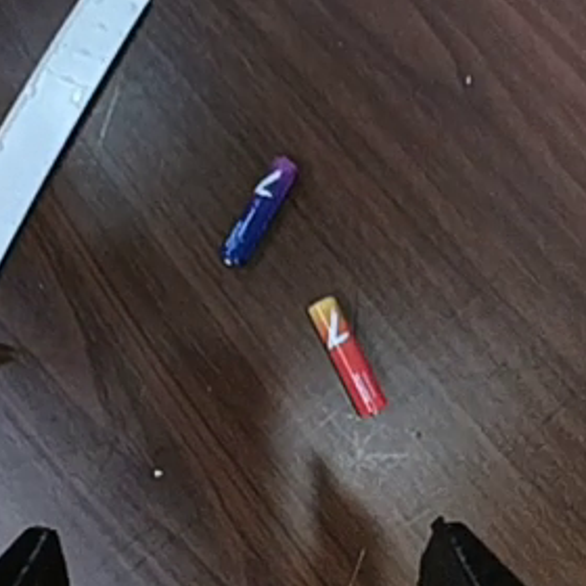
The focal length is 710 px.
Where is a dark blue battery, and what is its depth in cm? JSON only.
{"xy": [271, 191], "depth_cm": 25.5}
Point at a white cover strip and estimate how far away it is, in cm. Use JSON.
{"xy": [9, 176], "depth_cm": 27.5}
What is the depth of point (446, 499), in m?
0.222
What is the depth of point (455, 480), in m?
0.224
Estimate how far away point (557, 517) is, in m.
0.215
